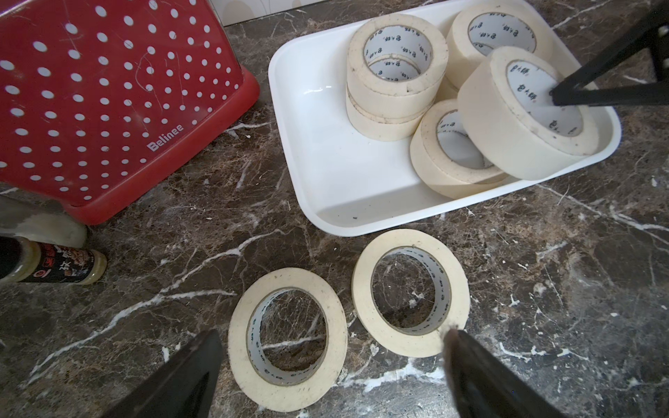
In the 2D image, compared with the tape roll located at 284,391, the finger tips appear higher.
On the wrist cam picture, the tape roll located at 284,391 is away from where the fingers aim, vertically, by 14 cm down.
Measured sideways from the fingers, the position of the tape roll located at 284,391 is 4 cm left.
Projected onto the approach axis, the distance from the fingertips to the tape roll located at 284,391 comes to 6 cm.
